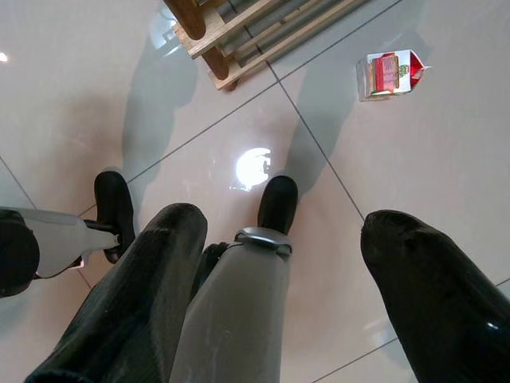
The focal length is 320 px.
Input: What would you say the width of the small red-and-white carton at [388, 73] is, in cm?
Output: Roughly 7.1 centimeters
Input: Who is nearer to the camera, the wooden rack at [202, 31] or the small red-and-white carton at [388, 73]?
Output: The wooden rack
